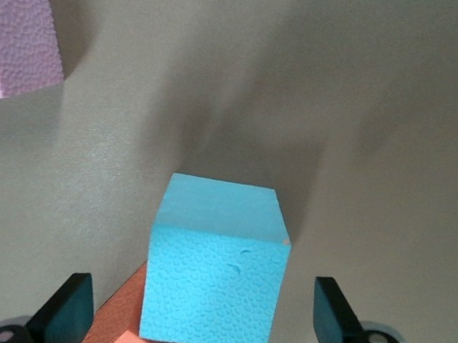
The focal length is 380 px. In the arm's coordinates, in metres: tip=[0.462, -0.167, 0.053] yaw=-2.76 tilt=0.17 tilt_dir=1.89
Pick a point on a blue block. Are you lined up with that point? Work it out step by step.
Blue block: pixel (219, 246)
Spot straight below the gripper: (204, 295)
Gap right in the picture ≈ 0.008 m
Gap up in the picture ≈ 0.025 m
Picture right, in the arm's axes = (cos(yaw), sin(yaw)) = (cos(-2.76), sin(-2.76)) = (-0.928, -0.372)
Picture up, in the arm's axes = (-sin(yaw), cos(yaw)) = (0.372, -0.928)
Move = gap right * picture right + gap up * picture up = 0.008 * (-0.928, -0.372) + 0.025 * (0.372, -0.928) = (0.002, -0.026) m
Goal = tip + move = (0.462, -0.167) + (0.002, -0.026) = (0.464, -0.193) m
Length of the move = sqrt(0.002^2 + (-0.026)^2) = 0.026 m
Lined up (within 0.02 m)? 0.026 >= 0.02, so no
